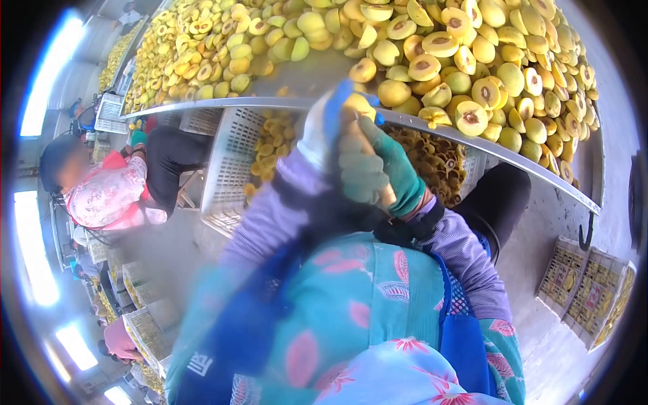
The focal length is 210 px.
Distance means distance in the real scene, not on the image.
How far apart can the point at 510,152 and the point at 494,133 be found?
0.184 ft

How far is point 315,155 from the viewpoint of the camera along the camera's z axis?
0.843 feet

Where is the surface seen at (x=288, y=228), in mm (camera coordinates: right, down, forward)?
(-61, 35, 296)

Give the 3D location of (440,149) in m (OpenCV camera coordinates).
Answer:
(0.326, -0.161, 0.538)

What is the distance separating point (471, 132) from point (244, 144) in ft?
2.65

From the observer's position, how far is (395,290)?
0.21 meters

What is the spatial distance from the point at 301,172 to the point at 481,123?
298 mm

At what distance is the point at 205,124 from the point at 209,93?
53.8 centimetres

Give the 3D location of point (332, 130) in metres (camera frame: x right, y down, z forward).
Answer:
(0.002, -0.091, 0.248)

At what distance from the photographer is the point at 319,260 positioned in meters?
0.25

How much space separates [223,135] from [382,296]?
2.427 ft

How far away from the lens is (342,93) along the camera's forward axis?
0.24 metres

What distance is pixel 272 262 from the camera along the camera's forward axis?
255mm

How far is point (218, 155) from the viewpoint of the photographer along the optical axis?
68.1 centimetres

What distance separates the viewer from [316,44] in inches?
14.79

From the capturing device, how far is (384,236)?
47.7 centimetres

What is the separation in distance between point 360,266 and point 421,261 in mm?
82

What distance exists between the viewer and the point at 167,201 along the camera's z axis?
695mm
